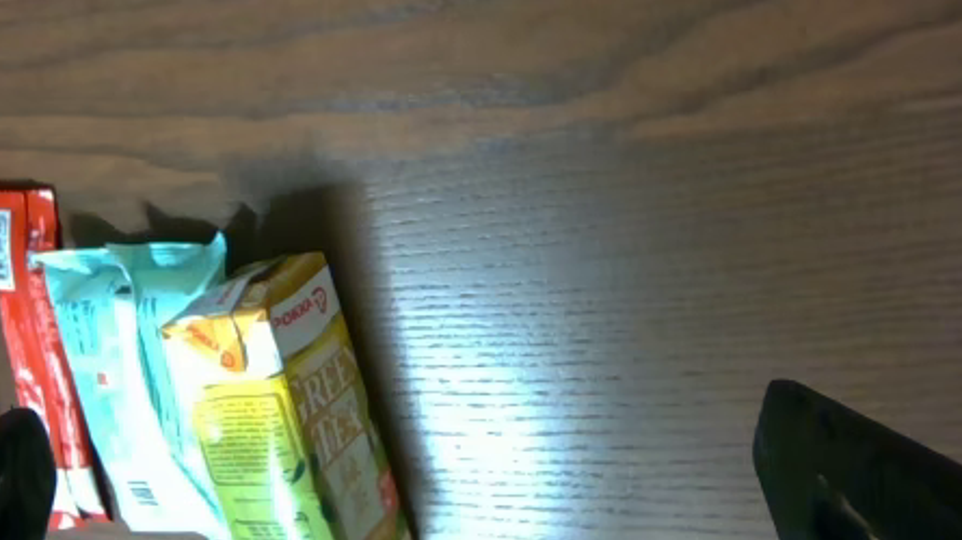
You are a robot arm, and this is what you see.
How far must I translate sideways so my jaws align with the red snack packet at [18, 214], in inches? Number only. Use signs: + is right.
-5.8

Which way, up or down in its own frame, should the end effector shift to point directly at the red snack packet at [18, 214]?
down

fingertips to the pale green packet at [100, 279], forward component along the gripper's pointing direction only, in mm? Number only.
151

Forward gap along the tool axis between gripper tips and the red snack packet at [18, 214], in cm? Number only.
18.0

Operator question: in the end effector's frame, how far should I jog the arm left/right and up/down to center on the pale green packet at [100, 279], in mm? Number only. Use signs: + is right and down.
(-106, 64)

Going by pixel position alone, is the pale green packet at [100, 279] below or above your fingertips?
above

